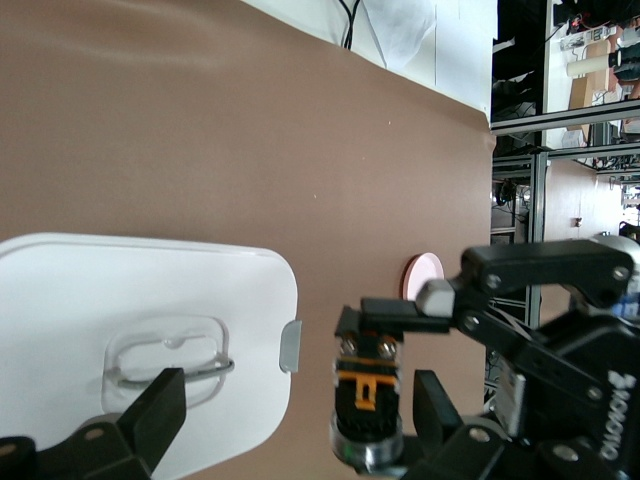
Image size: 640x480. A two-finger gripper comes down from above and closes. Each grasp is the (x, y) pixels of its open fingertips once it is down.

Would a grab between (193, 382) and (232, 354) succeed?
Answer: No

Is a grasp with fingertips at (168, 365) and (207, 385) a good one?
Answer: No

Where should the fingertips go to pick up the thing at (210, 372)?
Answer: [[208, 355], [209, 384]]

